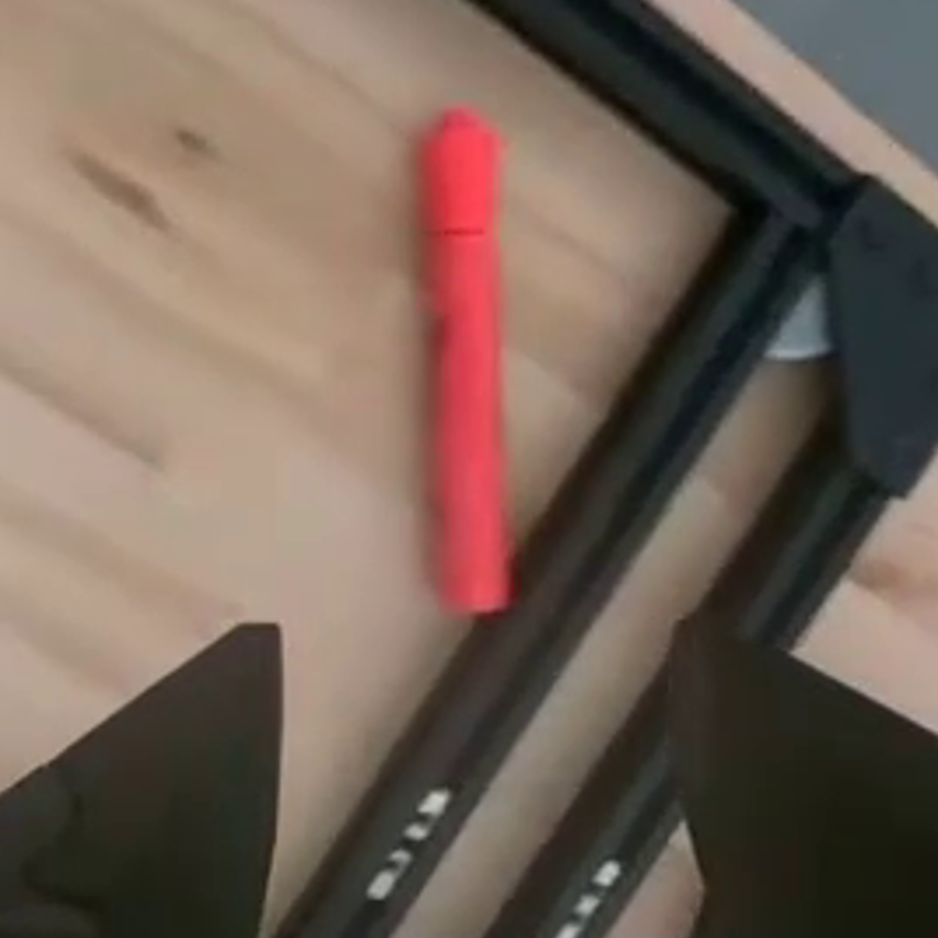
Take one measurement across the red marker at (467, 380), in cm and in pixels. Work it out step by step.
Actual size ≈ 12.2 cm
Opposite edges: (460, 110), (473, 610)
Size in the image = √((473 - 460)² + (610 - 110)²) = 500 px
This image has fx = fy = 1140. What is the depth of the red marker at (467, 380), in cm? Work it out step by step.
Depth = focal length · actual size / size in the image = 1140 · 12.2 / 500 = 27.8 cm
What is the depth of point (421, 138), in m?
0.278
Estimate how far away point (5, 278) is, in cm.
26.2
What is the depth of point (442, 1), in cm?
27.3
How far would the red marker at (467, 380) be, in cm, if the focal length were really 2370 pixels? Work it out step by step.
Depth = focal length · actual size / size in the image = 2370 · 12.2 / 500 = 57.8 cm
